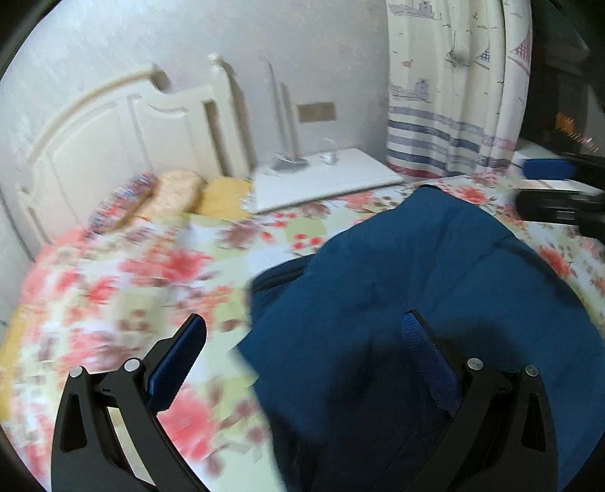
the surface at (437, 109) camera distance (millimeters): 647
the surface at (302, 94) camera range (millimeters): 872
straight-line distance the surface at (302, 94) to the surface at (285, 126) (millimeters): 177
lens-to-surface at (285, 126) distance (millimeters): 953
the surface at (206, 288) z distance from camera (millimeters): 275
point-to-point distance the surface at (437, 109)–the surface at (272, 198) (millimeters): 714
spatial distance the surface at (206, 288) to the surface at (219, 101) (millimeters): 845
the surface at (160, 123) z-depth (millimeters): 755
